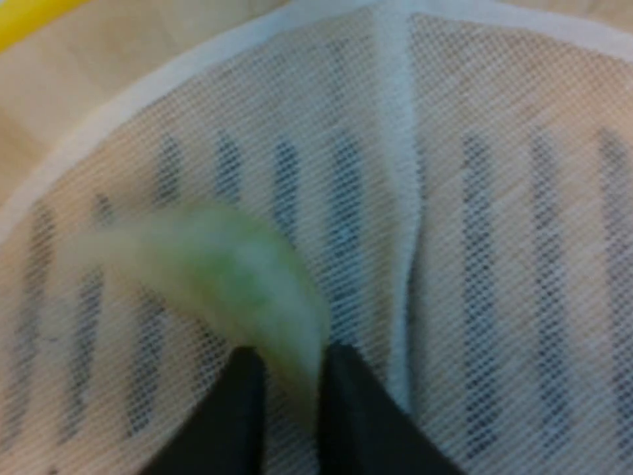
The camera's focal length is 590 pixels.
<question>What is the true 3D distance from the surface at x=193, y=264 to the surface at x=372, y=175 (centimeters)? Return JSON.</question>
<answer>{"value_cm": 4.1}</answer>
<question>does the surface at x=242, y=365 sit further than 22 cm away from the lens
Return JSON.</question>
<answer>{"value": false}</answer>
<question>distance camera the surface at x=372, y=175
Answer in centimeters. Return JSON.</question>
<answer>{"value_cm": 12.4}</answer>
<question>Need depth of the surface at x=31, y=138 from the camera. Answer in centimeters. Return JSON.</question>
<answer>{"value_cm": 12.0}</answer>
